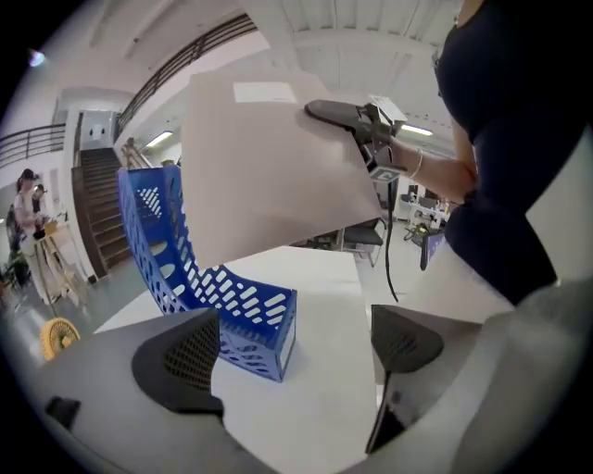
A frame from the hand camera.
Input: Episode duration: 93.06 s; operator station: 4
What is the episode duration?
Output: 93.06 s
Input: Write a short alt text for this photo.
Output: A person holds a large flat item with a handheld gripper above a white table in a bright room with stairs.
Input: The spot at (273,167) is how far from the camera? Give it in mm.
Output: roughly 153 mm
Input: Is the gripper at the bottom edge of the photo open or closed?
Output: Open
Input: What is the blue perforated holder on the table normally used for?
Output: Holding files or magazines
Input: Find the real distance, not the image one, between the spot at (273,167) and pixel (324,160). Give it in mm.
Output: roughly 67 mm
